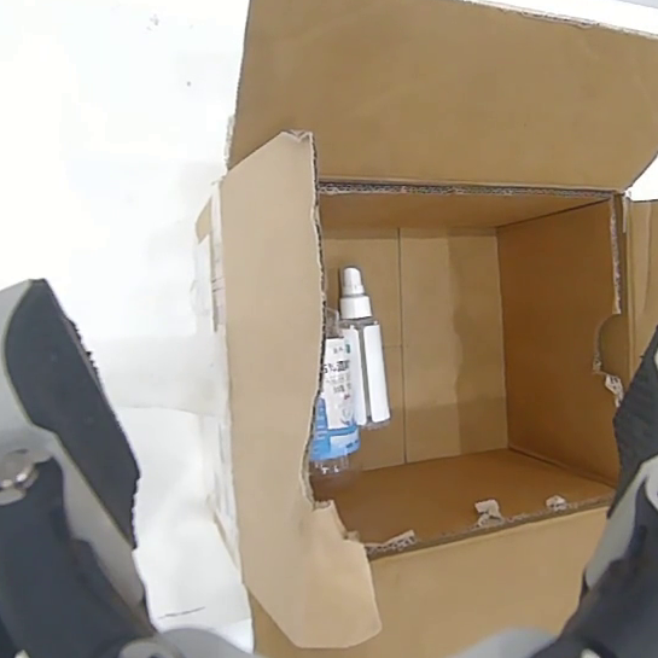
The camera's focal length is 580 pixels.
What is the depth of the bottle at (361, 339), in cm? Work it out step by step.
Real size ~ 13.8 cm
Endpoints: (349, 267), (377, 427)
Apparent size = sqrt((377 - 349)**2 + (427 - 267)**2) = 162 px
Distance = focal length * real size / apparent size = 580 * 13.8 / 162 = 49.4 cm
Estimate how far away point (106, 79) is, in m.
0.45
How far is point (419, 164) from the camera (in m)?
0.36
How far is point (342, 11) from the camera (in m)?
0.26
